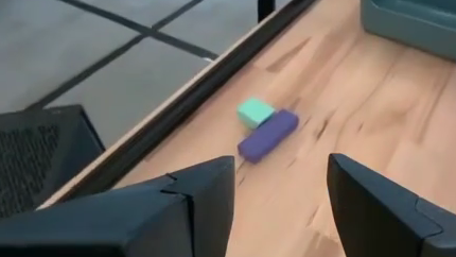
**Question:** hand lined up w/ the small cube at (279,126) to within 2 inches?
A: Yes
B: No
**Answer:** B

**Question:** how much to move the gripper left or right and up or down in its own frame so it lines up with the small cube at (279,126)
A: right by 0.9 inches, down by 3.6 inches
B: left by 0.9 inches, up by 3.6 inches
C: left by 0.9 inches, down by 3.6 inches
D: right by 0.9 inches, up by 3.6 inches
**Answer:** A

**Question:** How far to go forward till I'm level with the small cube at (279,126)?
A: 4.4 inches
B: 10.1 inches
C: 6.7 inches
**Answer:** B

